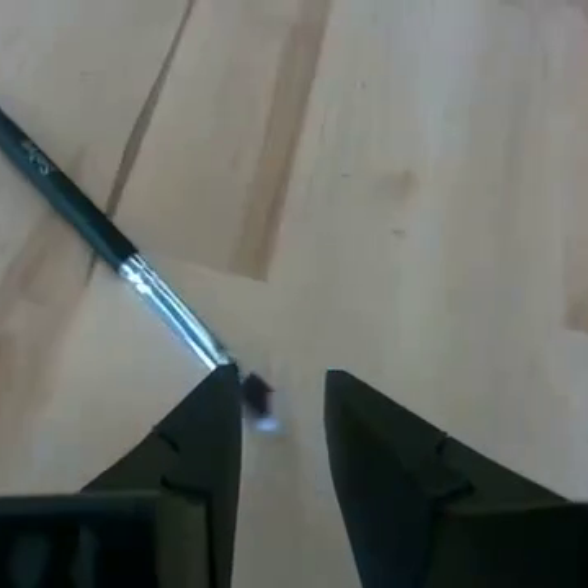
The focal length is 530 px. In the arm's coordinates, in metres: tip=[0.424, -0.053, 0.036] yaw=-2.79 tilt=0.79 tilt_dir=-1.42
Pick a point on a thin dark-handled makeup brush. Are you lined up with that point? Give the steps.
Thin dark-handled makeup brush: at (111, 245)
Where the gripper would land if it went straight down: (263, 415)
Offset right in the image ≈ -0.041 m
Offset up in the image ≈ 0.040 m
Image right, in the arm's axes = (cos(yaw), sin(yaw)) = (cos(-2.79), sin(-2.79)) = (-0.939, -0.344)
Image up, in the arm's axes = (-sin(yaw), cos(yaw)) = (0.344, -0.939)
Move = offset right * image right + offset up * image up = -0.041 * (-0.939, -0.344) + 0.040 * (0.344, -0.939) = (0.052, -0.023) m
New position = tip + move = (0.424, -0.053) + (0.052, -0.023) = (0.476, -0.076) m
Length of the move = sqrt(0.052^2 + (-0.023)^2) = 0.057 m
Lined up (within 0.02 m)? 0.057 >= 0.02, so no
